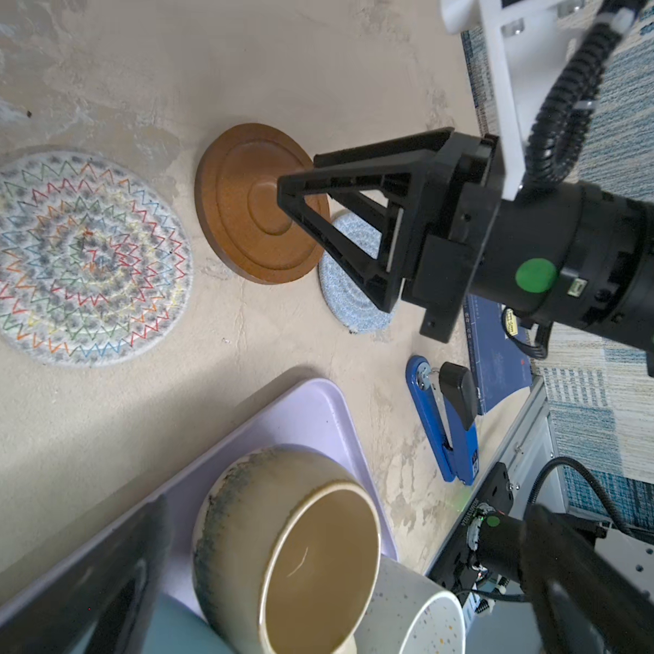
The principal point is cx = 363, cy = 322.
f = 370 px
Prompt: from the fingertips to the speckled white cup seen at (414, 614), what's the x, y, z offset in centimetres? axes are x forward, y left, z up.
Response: (13.0, -4.1, -12.1)

